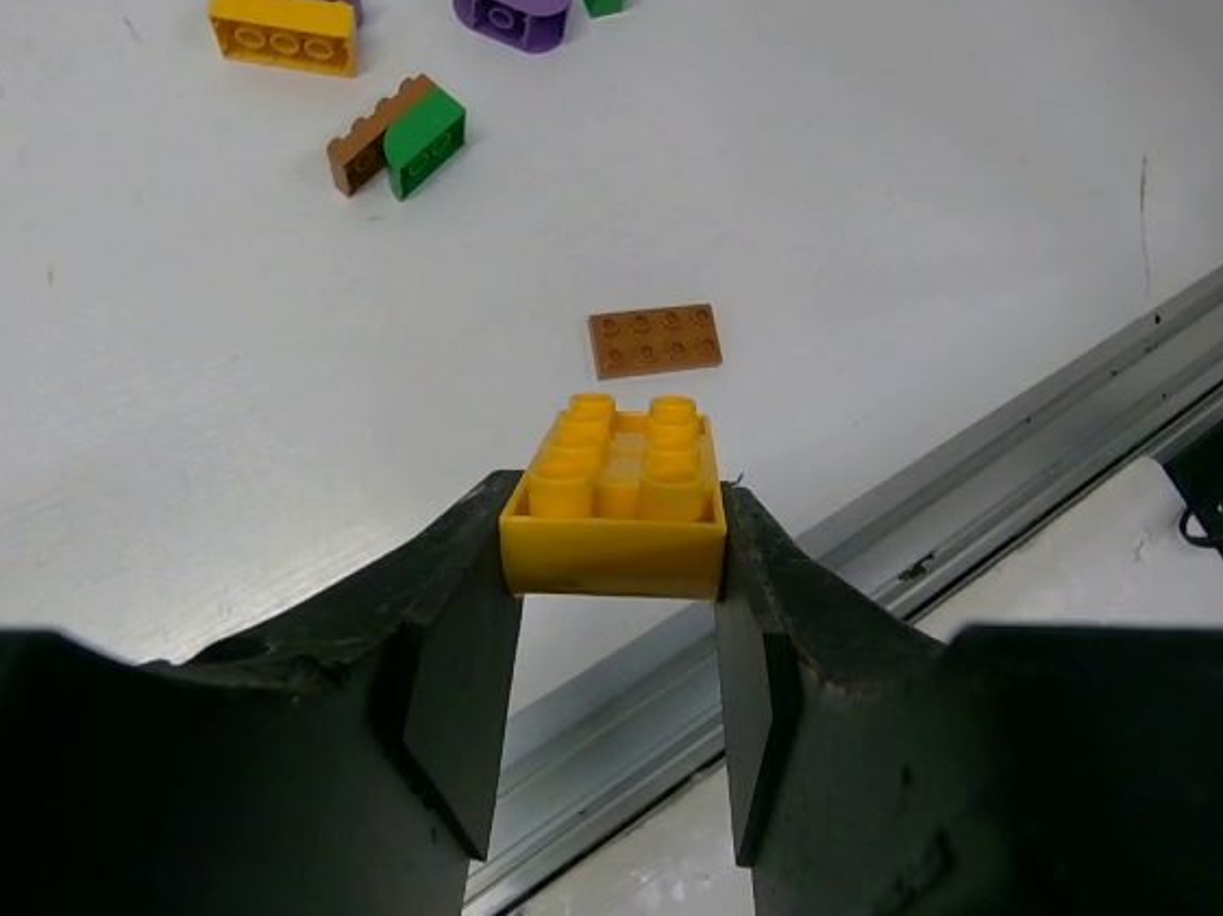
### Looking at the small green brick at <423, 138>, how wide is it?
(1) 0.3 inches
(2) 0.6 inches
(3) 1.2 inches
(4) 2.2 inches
3

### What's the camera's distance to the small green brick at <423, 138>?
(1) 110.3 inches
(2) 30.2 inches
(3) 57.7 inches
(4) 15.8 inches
4

